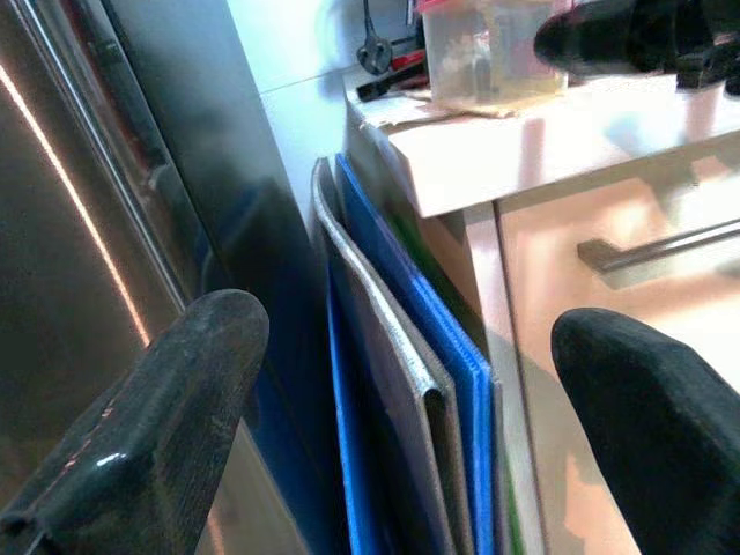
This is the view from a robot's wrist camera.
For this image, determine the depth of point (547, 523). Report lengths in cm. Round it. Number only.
41
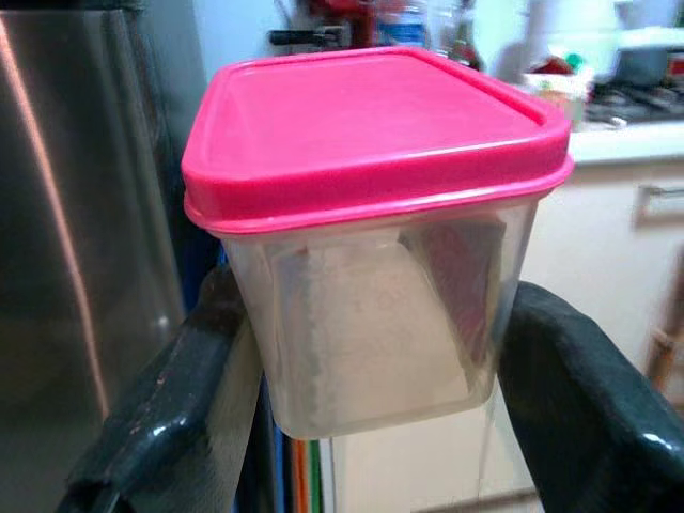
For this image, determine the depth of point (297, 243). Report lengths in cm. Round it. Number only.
7
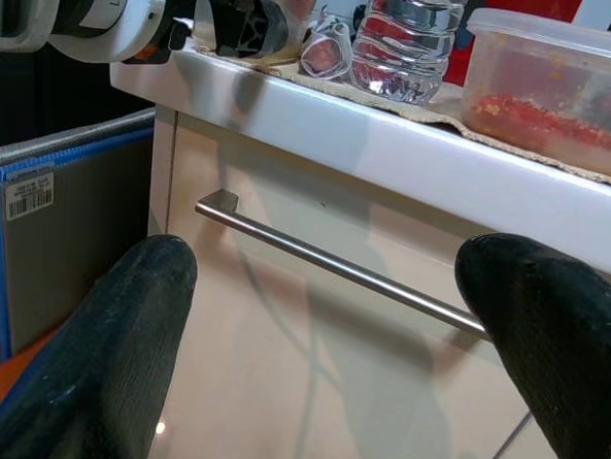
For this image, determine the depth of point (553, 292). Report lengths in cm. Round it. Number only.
7
